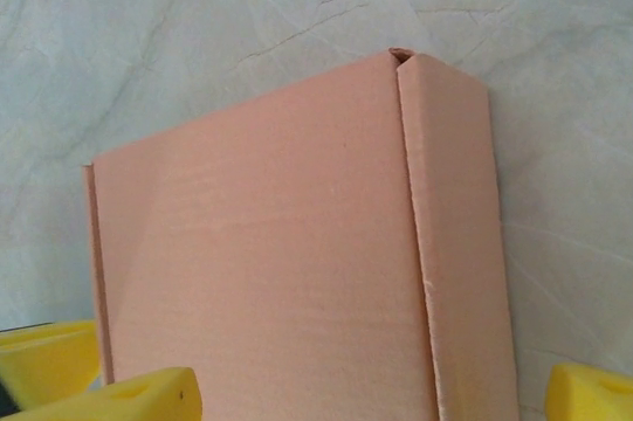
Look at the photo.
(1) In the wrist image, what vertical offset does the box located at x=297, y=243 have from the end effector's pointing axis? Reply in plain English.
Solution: That's 1.6cm up, gripper frame.
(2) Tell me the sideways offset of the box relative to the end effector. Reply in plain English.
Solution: For the box: 1.8cm left.
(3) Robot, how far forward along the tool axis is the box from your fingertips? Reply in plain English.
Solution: Around 3.2cm forward.
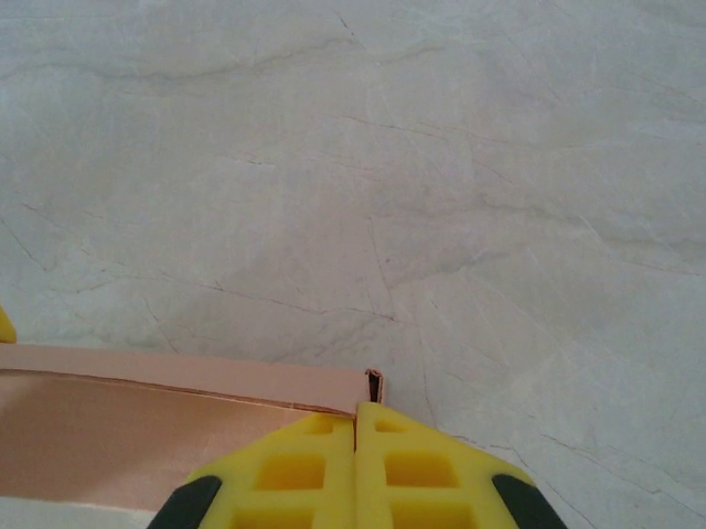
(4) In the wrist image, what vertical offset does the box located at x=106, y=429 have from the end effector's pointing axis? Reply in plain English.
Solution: That's 1.8cm down, gripper frame.
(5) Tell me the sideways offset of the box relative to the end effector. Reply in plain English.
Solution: For the box: 6.7cm left.
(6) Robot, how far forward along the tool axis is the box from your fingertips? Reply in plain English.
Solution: Around 1.6cm forward.
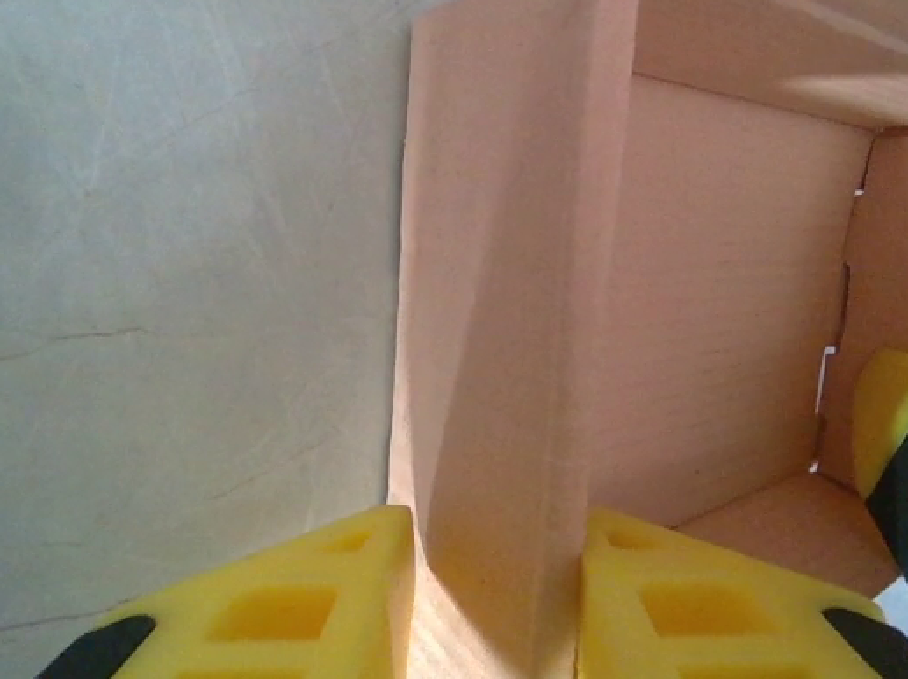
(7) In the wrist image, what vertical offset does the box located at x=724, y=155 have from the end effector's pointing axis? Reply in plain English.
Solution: That's 3.4cm up, gripper frame.
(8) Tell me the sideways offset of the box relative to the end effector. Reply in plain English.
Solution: For the box: 5.0cm right.
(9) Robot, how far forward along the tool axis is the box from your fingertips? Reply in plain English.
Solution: Around 7.0cm forward.
